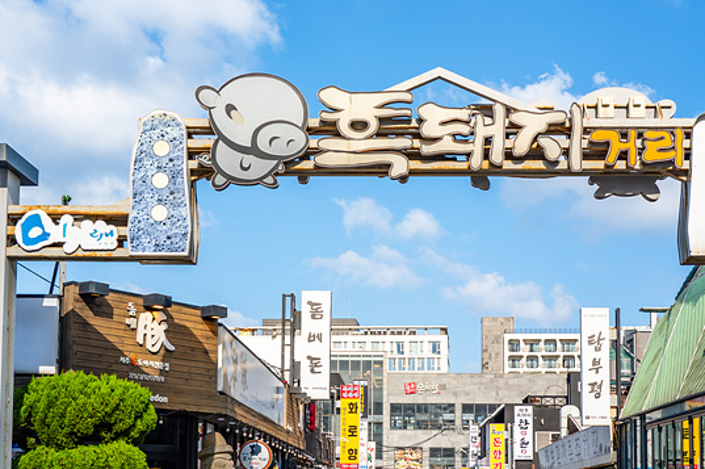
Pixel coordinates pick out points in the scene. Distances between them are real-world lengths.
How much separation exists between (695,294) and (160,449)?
618 inches

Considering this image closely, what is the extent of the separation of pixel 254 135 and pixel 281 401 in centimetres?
1523

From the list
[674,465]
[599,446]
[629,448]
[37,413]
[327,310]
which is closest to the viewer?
[37,413]

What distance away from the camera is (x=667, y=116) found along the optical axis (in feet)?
57.0

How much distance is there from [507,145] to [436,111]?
1236 millimetres

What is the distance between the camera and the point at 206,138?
1778cm

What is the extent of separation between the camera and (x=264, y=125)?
17371 mm

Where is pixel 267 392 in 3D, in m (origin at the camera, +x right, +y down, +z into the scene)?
(-2.18, 4.02, 28.08)

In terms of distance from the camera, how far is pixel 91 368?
1888 cm

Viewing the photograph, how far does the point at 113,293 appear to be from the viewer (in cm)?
1963

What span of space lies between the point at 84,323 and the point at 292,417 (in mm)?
16967

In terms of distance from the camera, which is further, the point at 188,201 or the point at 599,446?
the point at 599,446

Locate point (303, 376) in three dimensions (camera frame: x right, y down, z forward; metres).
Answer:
(-2.22, 6.49, 50.33)

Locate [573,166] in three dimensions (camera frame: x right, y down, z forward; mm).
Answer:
(3447, -1067, 17185)

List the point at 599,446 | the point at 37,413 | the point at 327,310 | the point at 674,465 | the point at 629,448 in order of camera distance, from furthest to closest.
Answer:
the point at 327,310 → the point at 599,446 → the point at 629,448 → the point at 674,465 → the point at 37,413

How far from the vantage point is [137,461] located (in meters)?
17.4

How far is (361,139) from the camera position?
17412 mm

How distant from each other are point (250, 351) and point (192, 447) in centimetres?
352

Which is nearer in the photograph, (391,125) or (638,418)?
(391,125)

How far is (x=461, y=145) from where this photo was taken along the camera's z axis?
1730 centimetres

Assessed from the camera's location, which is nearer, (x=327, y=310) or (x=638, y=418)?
(x=638, y=418)

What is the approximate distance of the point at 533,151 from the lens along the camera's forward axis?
17493mm

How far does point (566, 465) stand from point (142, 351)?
1311 inches
